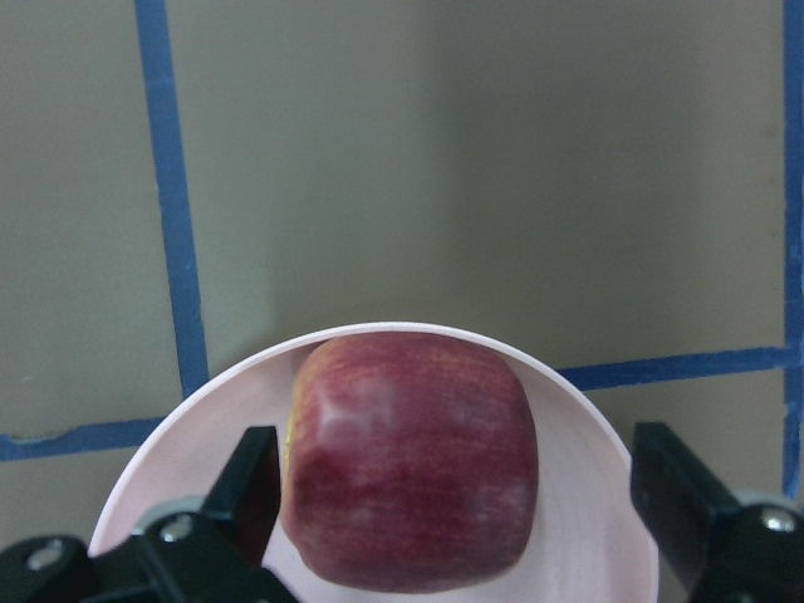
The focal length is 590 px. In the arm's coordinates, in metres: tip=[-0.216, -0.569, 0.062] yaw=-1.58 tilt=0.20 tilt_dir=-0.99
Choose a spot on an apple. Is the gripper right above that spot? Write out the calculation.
Apple: at (411, 457)
Spot straight below the gripper: (454, 441)
Error right in the image ~ -0.013 m
Error up in the image ~ -0.001 m
Image right, in the arm's axes = (cos(yaw), sin(yaw)) = (cos(-1.58), sin(-1.58)) = (-0.009, -1.000)
Image up, in the arm's axes = (-sin(yaw), cos(yaw)) = (1.000, -0.009)
Move = error right * image right + error up * image up = -0.013 * (-0.009, -1.000) + (-0.001) * (1.000, -0.009) = (-0.001, 0.013) m
Target = tip + move = (-0.216, -0.569) + (-0.001, 0.013) = (-0.217, -0.556) m
Length of the move = sqrt((-0.001)**2 + 0.013**2) = 0.013 m
Lined up (within 0.02 m)? 0.013 < 0.02, so yes
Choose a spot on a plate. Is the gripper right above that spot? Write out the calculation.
Plate: at (591, 553)
Spot straight below the gripper: (454, 441)
Error right in the image ~ 0.066 m
Error up in the image ~ -0.067 m
Image right, in the arm's axes = (cos(yaw), sin(yaw)) = (cos(-1.58), sin(-1.58)) = (-0.009, -1.000)
Image up, in the arm's axes = (-sin(yaw), cos(yaw)) = (1.000, -0.009)
Move = error right * image right + error up * image up = 0.066 * (-0.009, -1.000) + (-0.067) * (1.000, -0.009) = (-0.068, -0.065) m
Target = tip + move = (-0.216, -0.569) + (-0.068, -0.065) = (-0.284, -0.634) m
Length of the move = sqrt((-0.068)**2 + (-0.065)**2) = 0.094 m
Lined up (within 0.02 m)? 0.094 >= 0.02, so no
